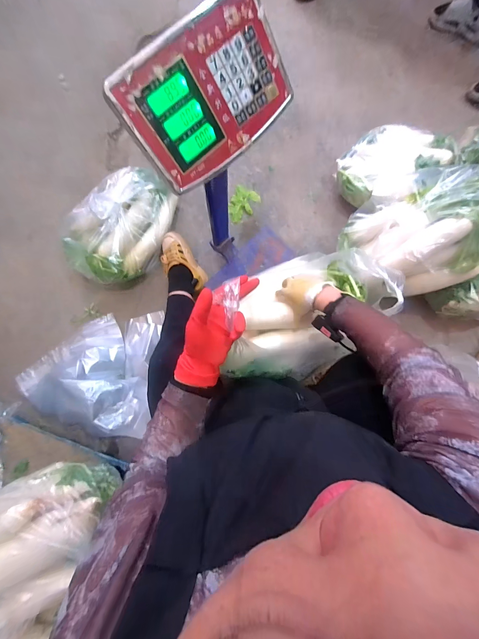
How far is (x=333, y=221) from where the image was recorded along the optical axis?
3.159ft

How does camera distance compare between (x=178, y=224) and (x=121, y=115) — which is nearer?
(x=121, y=115)

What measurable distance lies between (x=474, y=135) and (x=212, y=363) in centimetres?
102.2

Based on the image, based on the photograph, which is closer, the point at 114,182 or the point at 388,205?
the point at 388,205

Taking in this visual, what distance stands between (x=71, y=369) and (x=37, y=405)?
0.574 ft

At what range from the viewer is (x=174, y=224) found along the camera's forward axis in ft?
3.21

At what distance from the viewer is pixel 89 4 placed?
107.6 centimetres

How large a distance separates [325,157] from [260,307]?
766 millimetres

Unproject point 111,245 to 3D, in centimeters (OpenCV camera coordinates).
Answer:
(-41.8, -24.1, 85.1)

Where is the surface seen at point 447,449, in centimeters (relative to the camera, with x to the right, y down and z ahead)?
(19.0, 11.9, 23.9)

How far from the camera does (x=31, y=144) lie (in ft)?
3.31

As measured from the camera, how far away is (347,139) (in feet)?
3.42

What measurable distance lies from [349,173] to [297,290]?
500 millimetres

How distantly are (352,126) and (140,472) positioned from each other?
1.34 metres

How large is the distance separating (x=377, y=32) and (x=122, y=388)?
169.0cm

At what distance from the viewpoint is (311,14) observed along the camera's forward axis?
1.08 m

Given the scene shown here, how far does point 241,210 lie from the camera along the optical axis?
0.98 m

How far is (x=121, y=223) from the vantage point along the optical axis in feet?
2.78

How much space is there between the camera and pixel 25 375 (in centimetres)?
85.9

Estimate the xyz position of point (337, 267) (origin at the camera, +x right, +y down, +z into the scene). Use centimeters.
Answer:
(28.7, -15.4, 76.8)

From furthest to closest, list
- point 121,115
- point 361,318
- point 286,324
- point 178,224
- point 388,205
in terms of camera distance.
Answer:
1. point 178,224
2. point 388,205
3. point 286,324
4. point 361,318
5. point 121,115

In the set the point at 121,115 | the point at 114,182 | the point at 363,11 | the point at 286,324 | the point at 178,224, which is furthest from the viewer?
the point at 363,11

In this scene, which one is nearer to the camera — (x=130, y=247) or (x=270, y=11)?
(x=130, y=247)
